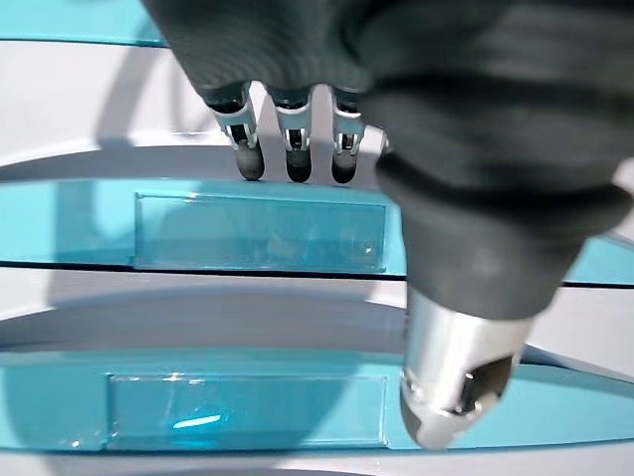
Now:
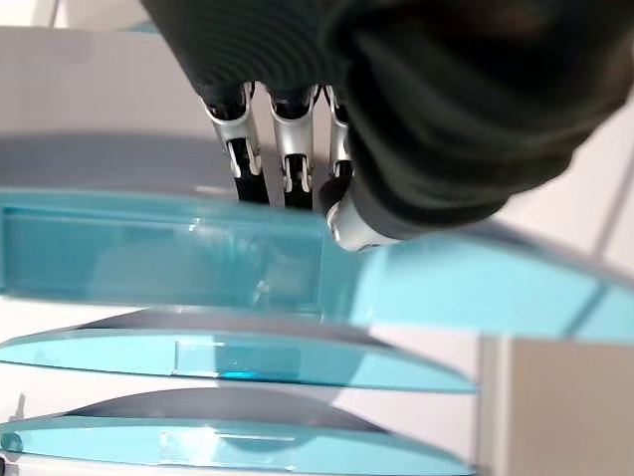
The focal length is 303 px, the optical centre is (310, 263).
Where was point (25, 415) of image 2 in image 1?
out of view
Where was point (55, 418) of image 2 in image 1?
out of view
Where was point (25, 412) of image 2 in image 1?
out of view
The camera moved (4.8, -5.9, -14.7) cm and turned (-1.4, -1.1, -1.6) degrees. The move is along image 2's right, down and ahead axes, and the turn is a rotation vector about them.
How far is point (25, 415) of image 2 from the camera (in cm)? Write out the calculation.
Match in image 1: out of view, so can't triangulate
Depth by eye ≈ 20.8 cm
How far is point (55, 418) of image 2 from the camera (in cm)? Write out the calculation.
Match in image 1: out of view, so can't triangulate
Depth by eye ≈ 20.6 cm
